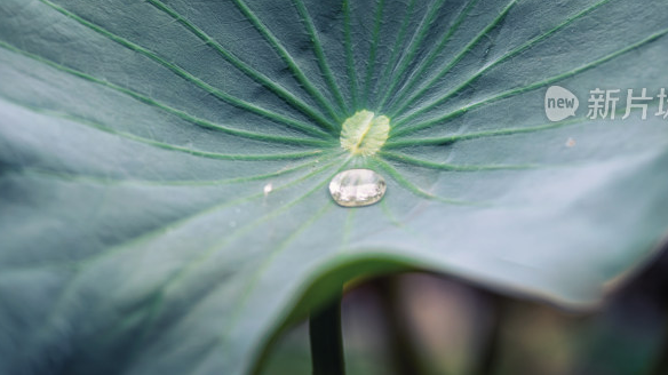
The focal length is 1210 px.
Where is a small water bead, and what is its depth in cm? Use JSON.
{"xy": [357, 188], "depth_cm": 38.6}
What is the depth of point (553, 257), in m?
0.314
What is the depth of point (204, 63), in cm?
42.4
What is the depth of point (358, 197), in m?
0.383
